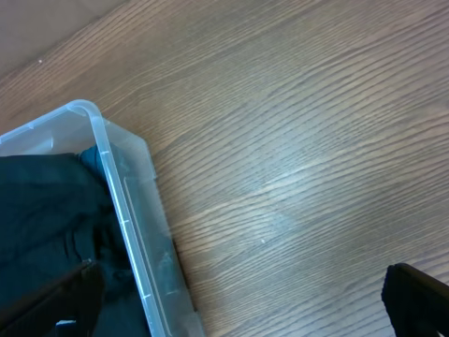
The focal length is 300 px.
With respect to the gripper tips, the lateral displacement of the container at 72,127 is 0.217 metres to the left.
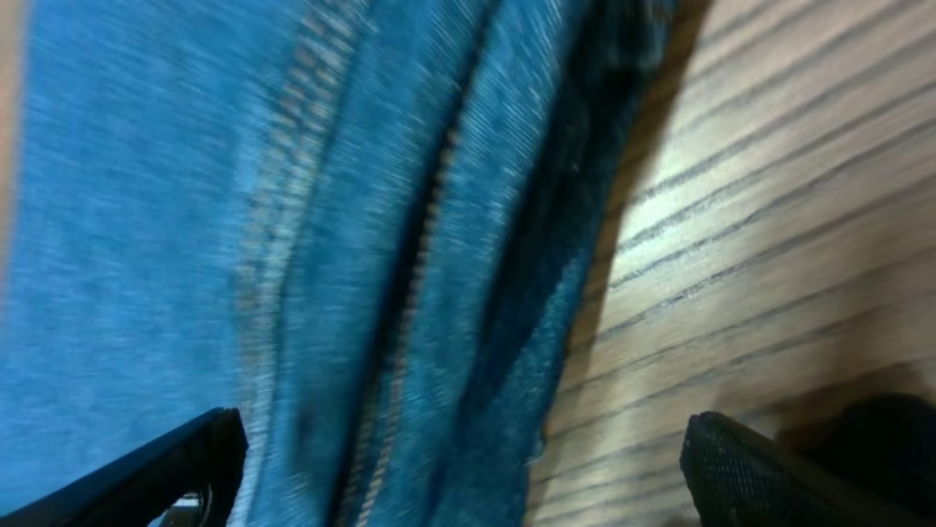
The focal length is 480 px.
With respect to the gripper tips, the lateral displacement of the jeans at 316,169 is 0.029 metres to the left.
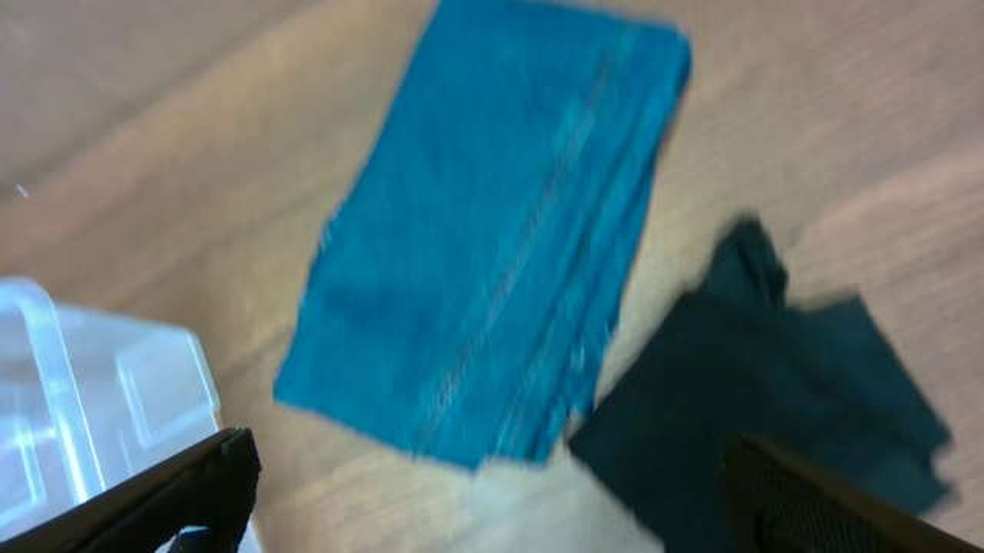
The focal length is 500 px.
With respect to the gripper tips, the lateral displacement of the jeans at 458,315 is 0.019 metres to the left.
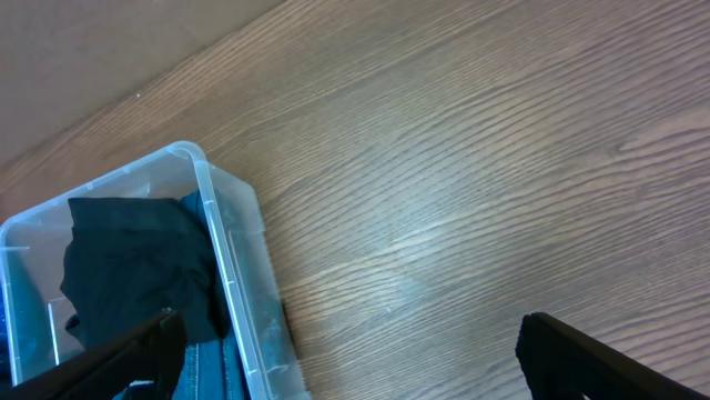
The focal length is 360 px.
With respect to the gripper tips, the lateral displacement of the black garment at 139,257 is 0.229 metres to the left.
